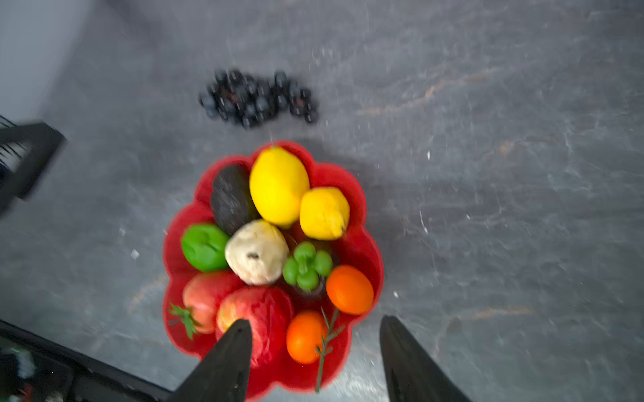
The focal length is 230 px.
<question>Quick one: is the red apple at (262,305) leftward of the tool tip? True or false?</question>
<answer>true</answer>
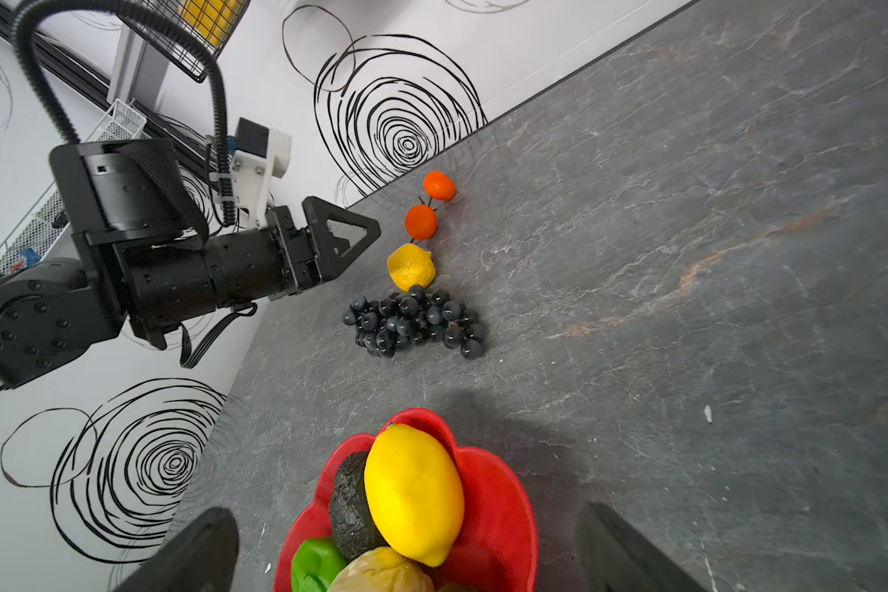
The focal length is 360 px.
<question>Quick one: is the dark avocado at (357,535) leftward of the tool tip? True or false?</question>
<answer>true</answer>
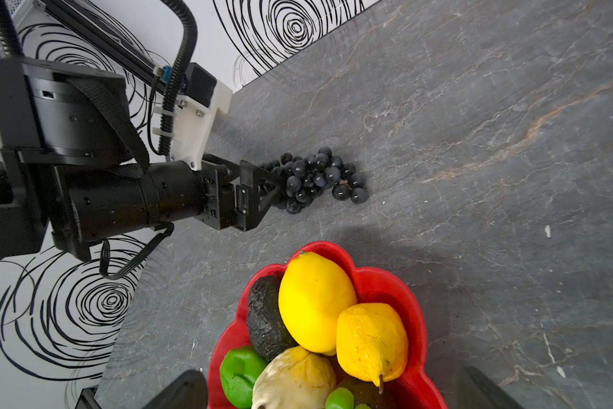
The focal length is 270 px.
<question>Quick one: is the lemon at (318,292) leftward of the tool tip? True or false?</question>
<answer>true</answer>
